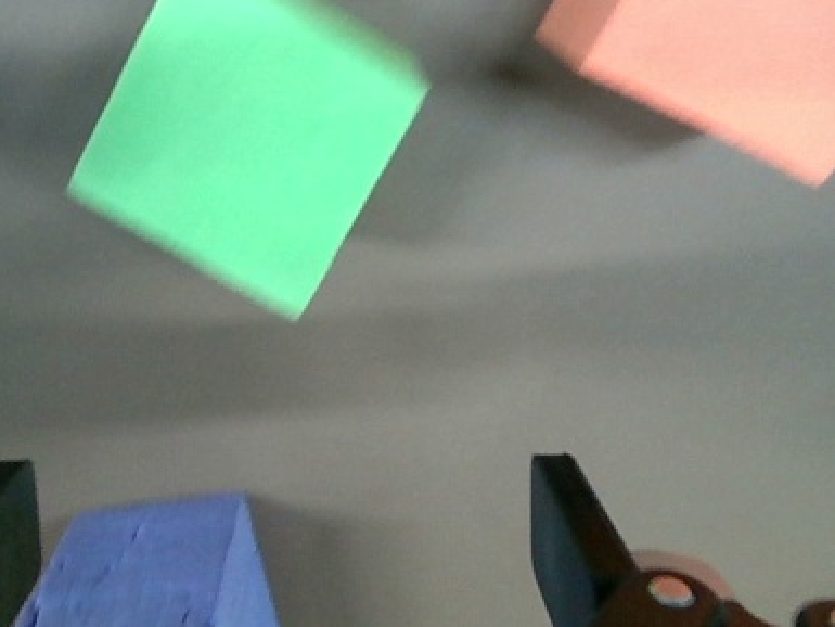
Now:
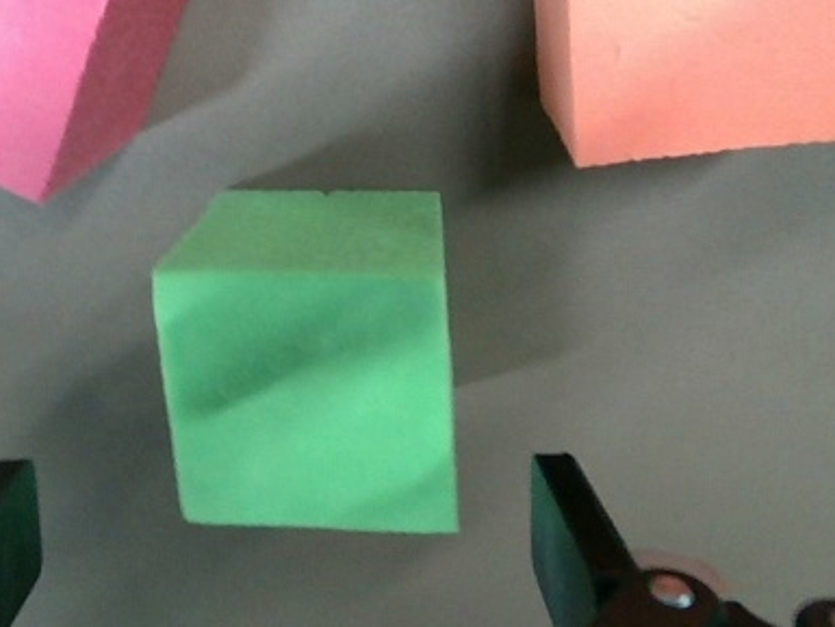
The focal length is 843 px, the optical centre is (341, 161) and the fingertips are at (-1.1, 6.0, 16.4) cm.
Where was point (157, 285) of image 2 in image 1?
out of view
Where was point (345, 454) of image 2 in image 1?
[244, 206]
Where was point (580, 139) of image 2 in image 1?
[597, 46]
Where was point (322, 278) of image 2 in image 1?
[329, 52]
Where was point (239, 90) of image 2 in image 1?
out of view
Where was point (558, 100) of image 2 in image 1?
[577, 22]
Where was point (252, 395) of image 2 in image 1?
[200, 112]
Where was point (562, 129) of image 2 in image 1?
[569, 42]
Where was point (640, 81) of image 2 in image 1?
[670, 27]
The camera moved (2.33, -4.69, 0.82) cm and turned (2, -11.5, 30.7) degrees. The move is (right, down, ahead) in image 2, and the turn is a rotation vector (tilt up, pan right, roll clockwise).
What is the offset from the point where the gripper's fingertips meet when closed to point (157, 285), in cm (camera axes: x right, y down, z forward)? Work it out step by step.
Match in image 1: out of view, so can't triangulate
Estimated depth ≈ 17.1 cm
Right of the camera = (x − centre x) × depth ÷ focal length = (157 − 341) × 17.1 ÷ 843 = -3.7 cm
Down from the camera = (y − centre y) × depth ÷ focal length = (285 − 161) × 17.1 ÷ 843 = 2.5 cm
From the fingertips = (right, down, depth) − fingertips = (-3.7, 2.5, 17.1) − (-1.1, 6.0, 16.4) = (-2.6, -3.5, 0.7) cm
Between the fingers? no
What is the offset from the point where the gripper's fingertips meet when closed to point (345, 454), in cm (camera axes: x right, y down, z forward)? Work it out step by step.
Match in image 1: (244, 206)
Lens distortion: small
With the camera's turn undone = (244, 206) rotated by (-2, 11.5, -30.7) degrees = (450, 233)
Parallax in y = 233 − 454 = -221 px
Pixels from centre = 233 − 161 = 72 px
Depth = (focal length × move down − pixels from centre × move ahead) ÷ parallax = (843 × (-4.69) − 72 × 0.82) ÷ (-221) = (-3953.67 − 59.04) ÷ (-221) = -4012.71 ÷ (-221) = 18.2 cm
Right of the camera = (x − centre x) × depth ÷ focal length = (345 − 341) × 18.2 ÷ 843 = 0.1 cm
Down from the camera = (y − centre y) × depth ÷ focal length = (454 − 161) × 18.2 ÷ 843 = 6.3 cm
From the fingertips = (right, down, depth) − fingertips = (0.1, 6.3, 18.2) − (-1.1, 6.0, 16.4) = (1.2, 0.3, 1.8) cm
Between the fingers? no
